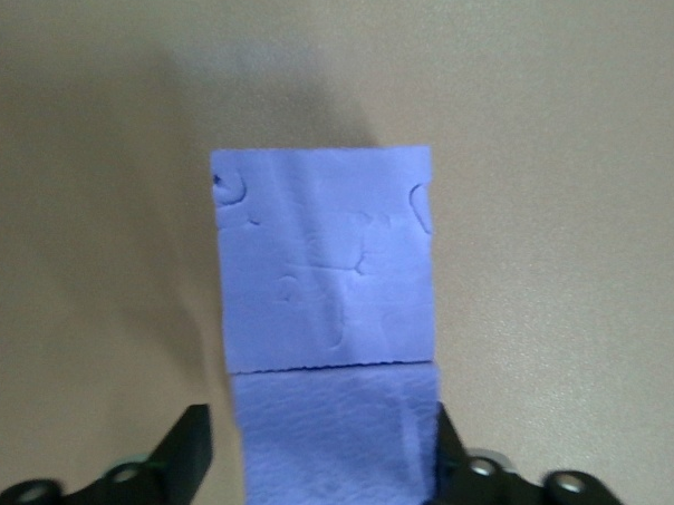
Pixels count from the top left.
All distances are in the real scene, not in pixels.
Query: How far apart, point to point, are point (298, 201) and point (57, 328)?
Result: Roughly 142 mm.
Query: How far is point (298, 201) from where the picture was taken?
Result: The camera is 117 mm from point (298, 201).
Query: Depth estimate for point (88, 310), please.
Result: Roughly 188 mm.
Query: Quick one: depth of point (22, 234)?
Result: Roughly 188 mm.
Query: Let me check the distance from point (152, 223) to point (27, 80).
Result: Around 78 mm, point to point.
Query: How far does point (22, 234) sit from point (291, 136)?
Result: That's roughly 124 mm.
